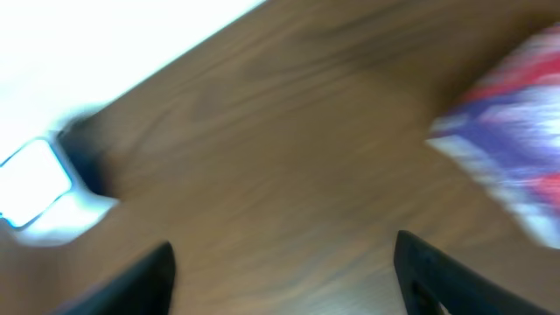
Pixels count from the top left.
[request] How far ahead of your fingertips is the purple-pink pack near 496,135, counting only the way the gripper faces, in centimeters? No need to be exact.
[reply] 13 centimeters
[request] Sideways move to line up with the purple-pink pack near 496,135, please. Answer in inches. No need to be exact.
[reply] right: 6 inches
